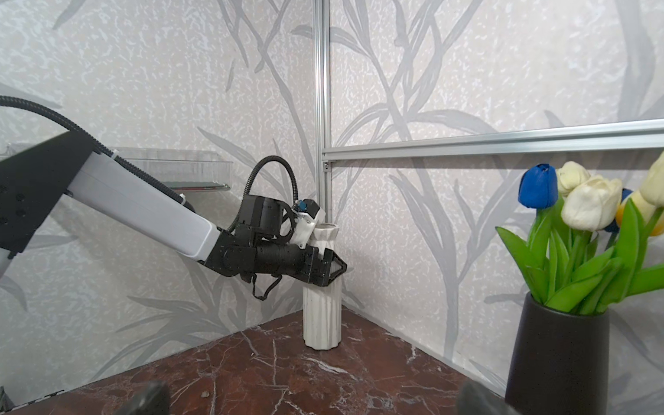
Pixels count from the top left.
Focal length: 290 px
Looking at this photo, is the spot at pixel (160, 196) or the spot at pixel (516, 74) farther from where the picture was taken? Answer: the spot at pixel (516, 74)
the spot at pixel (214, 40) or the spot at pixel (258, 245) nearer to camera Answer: the spot at pixel (258, 245)
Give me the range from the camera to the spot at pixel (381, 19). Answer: 26.7in
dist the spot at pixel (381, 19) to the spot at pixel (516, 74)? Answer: 12.8in
